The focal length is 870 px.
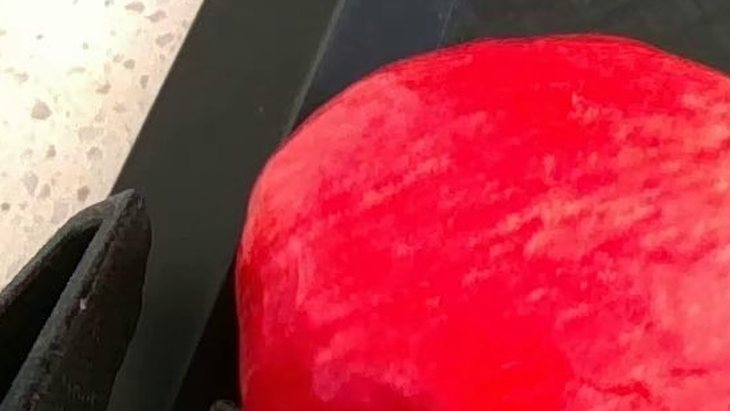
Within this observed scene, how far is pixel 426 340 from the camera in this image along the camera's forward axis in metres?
0.082

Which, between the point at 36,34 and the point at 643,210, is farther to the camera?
the point at 36,34

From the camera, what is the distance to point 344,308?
0.284 ft

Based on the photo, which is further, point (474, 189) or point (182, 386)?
point (182, 386)

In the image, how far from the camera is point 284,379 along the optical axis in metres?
0.089

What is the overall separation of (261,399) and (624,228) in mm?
41

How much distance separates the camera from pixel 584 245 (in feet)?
0.272

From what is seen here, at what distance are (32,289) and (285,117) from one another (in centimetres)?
6.5

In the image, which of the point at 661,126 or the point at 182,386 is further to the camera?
the point at 182,386

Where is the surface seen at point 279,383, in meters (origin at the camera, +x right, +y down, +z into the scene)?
(-0.009, 0.018, 0.090)

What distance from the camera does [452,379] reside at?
0.079 metres

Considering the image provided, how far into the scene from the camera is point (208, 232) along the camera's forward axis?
14.6cm

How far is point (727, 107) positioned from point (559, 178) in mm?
21

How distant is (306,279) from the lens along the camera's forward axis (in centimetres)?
9.1

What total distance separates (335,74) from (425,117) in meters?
0.075

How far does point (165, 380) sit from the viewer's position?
135 mm

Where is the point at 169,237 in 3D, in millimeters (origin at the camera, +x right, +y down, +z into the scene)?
(-33, 5, 147)

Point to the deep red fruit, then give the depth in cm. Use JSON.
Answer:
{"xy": [559, 347], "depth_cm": 7.8}
